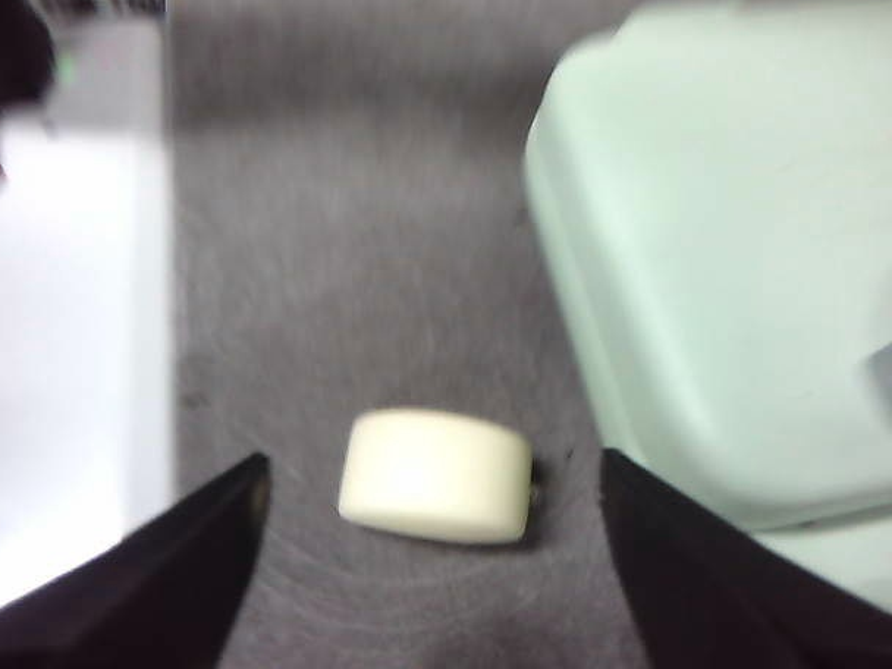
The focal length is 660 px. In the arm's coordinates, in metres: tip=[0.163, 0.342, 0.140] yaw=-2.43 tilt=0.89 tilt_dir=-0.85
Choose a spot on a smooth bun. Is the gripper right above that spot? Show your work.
Smooth bun: at (436, 477)
Where the gripper would land: (433, 573)
Gap right in the picture ≈ 0.000 m
Gap up in the picture ≈ 0.022 m
Picture right, in the arm's axes = (cos(yaw), sin(yaw)) = (cos(-2.43), sin(-2.43)) = (-0.757, -0.653)
Picture up, in the arm's axes = (-sin(yaw), cos(yaw)) = (0.653, -0.757)
Move = gap right × picture right + gap up × picture up = 0.000 × (-0.757, -0.653) + 0.022 × (0.653, -0.757) = (0.014, -0.017) m
New position = tip + move = (0.163, 0.342) + (0.014, -0.017) = (0.177, 0.325) m
Length of the move = √(0.014² + (-0.017)²) = 0.022 m
Lined up (within 0.02 m)? 0.022 ≥ 0.02, so no
